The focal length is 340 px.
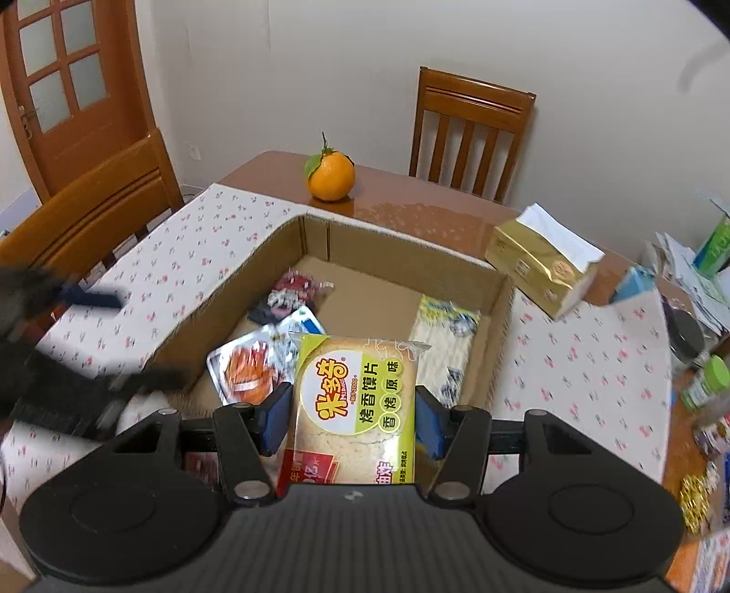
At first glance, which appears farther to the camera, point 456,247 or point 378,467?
point 456,247

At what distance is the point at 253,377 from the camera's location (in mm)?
286

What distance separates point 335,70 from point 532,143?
0.759 m

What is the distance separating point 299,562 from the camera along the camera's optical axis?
0.039m

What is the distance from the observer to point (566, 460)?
0.058 m

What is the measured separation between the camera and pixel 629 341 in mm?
330

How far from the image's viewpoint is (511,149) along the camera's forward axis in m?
0.917

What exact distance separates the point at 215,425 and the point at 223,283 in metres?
0.241

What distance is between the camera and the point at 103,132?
1.280m

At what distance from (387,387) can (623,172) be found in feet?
4.076

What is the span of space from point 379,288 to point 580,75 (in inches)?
40.20

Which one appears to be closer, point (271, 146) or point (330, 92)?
point (330, 92)

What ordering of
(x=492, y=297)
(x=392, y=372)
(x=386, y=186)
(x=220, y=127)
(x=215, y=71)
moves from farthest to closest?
(x=220, y=127)
(x=215, y=71)
(x=386, y=186)
(x=492, y=297)
(x=392, y=372)

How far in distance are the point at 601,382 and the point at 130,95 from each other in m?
2.199

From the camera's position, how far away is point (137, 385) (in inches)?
5.60

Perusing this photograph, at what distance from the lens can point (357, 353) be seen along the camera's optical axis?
0.140m

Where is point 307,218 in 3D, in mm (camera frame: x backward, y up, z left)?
(-377, 109, 52)

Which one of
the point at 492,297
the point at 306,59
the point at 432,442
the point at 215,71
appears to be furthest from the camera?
the point at 215,71

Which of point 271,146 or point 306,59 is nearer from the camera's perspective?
point 306,59

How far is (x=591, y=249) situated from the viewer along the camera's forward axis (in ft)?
1.213

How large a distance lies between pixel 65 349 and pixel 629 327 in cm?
73.8

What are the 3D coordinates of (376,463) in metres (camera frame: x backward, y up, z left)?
(-0.118, -0.056, -0.009)

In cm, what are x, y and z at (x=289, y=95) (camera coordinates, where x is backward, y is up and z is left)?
(-118.3, 90.6, 26.2)
